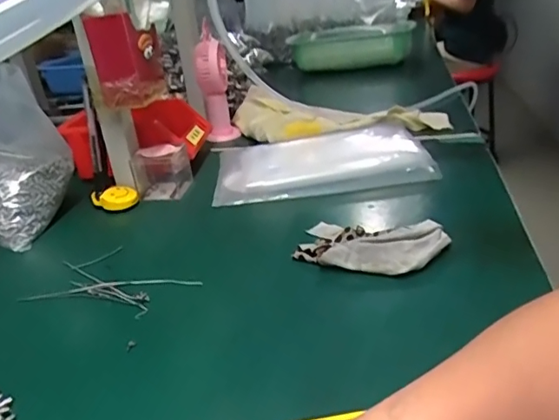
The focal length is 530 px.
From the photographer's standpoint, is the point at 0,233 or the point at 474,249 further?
the point at 0,233

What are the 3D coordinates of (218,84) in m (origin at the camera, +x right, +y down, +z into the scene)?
(-0.094, -0.194, 0.810)

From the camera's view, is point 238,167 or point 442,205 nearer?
point 442,205

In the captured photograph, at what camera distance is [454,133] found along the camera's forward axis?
2.375 feet

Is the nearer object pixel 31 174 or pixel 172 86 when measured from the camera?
pixel 31 174

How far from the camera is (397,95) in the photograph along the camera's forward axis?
4.235ft

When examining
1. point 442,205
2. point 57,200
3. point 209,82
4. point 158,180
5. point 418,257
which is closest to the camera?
point 418,257

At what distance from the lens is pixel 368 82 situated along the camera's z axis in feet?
4.176

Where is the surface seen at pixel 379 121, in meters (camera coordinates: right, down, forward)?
(0.142, -0.124, 0.741)

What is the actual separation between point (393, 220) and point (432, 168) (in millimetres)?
91

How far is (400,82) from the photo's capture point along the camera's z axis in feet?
4.128

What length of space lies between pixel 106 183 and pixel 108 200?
0.034 m

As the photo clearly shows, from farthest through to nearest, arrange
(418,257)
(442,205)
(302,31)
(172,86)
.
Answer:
(302,31), (172,86), (442,205), (418,257)

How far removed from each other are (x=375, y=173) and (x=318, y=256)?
19.1cm

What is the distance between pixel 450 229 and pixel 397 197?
0.104m

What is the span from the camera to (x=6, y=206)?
586mm

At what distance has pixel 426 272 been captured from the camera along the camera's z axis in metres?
0.443

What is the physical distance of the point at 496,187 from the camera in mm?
559

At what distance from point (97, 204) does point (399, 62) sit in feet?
2.804

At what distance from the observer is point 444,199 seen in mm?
557

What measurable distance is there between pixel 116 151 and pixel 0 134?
0.127 metres

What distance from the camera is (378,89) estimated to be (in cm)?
128.9

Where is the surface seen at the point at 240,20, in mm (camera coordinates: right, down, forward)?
(-132, -647, 1791)
